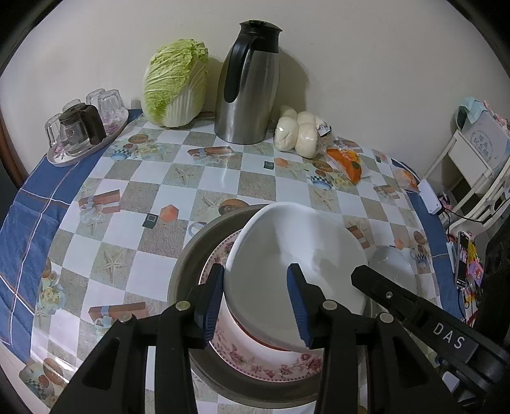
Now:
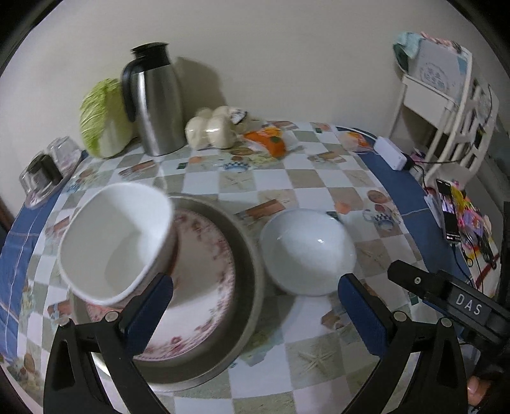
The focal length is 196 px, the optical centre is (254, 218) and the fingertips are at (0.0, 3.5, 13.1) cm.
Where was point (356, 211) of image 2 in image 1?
[406, 249]
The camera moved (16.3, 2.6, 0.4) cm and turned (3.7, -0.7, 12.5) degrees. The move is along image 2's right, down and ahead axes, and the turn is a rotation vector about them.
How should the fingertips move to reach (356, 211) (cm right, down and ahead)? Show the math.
In image 1: (406, 249)
Lens distortion: too large to triangulate
Depth: about 31.8 cm
Right of the camera: about 18.4 cm
Down from the camera: about -1.2 cm
From the fingertips = (right, down, depth) - fingertips = (18.4, -1.2, 31.8) - (0.0, 3.5, 13.1) = (18.4, -4.7, 18.7) cm
Between the fingers? no
